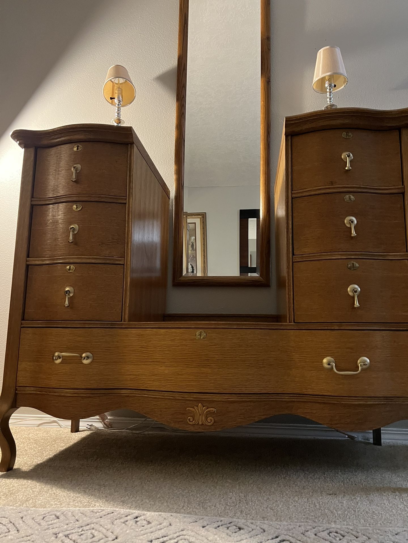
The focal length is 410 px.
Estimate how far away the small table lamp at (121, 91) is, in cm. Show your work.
Opposite edges: (107, 73), (123, 123)
True span ≈ 22.3 cm
Span in pixels = √((123 - 107)² + (123 - 73)²) = 52 px
Depth = focal length · true span / span in pixels = 410 · 22.3 / 52 = 175.8 cm
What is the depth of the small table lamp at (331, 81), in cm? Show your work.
Opposite edges: (335, 46), (325, 109)
True span ≈ 24.4 cm
Span in pixels = √((335 - 325)² + (109 - 46)²) = 64 px
Depth = focal length · true span / span in pixels = 410 · 24.4 / 64 = 156.3 cm
